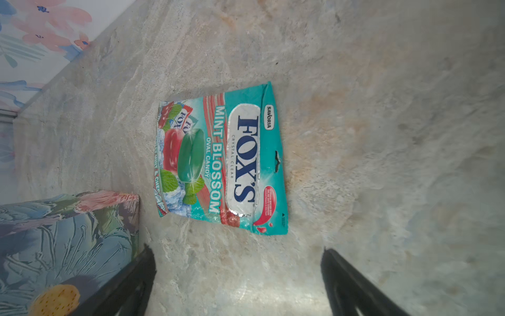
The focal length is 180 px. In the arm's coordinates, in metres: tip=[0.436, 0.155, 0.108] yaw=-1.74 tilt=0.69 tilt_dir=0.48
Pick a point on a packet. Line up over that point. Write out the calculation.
Packet: at (220, 174)
Spot straight below the gripper: (272, 223)
Offset right in the image ≈ -0.045 m
Offset up in the image ≈ 0.040 m
Image right, in the arm's axes = (cos(yaw), sin(yaw)) = (cos(-1.74), sin(-1.74)) = (-0.168, -0.986)
Image up, in the arm's axes = (-sin(yaw), cos(yaw)) = (0.986, -0.168)
Move = offset right × image right + offset up × image up = -0.045 × (-0.168, -0.986) + 0.040 × (0.986, -0.168) = (0.047, 0.038) m
Target = tip + move = (0.436, 0.155) + (0.047, 0.038) = (0.483, 0.193) m
Distance to move = √(0.047² + 0.038²) = 0.060 m
Lined up already (within 0.02 m)? 0.060 ≥ 0.02, so no
